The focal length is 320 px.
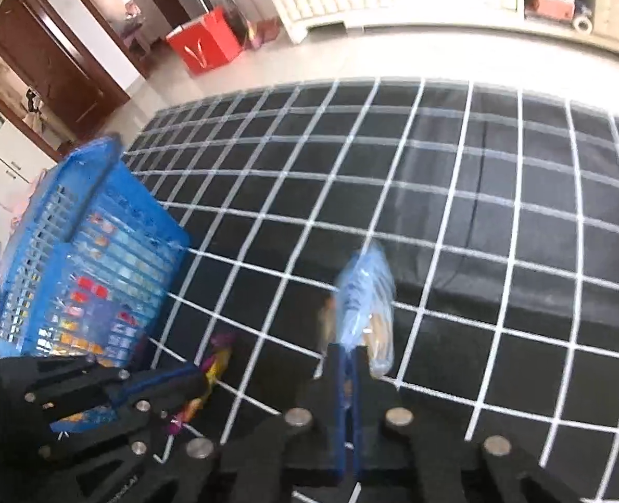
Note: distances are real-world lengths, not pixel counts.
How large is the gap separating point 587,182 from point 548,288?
0.349 ft

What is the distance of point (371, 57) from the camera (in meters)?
1.109

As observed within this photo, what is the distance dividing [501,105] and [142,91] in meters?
2.924

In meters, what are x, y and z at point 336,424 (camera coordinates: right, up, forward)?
(0.006, -0.045, 0.074)

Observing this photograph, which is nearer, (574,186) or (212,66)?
(574,186)

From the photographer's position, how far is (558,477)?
10.7 cm

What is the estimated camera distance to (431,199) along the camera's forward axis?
22.8 cm

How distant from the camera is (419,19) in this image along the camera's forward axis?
41.94 inches

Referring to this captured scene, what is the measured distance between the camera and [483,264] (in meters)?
0.190

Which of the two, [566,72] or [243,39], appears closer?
[566,72]

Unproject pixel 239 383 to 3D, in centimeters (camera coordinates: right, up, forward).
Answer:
(-5.5, -9.8, 22.1)

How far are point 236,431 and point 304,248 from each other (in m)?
0.152

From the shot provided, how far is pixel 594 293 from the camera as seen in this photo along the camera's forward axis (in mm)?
146

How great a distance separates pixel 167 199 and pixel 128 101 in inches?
110.58

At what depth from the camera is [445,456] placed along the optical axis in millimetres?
55

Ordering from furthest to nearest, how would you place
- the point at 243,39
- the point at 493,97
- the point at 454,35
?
the point at 243,39 > the point at 454,35 > the point at 493,97

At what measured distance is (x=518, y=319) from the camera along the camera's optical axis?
16.4 cm
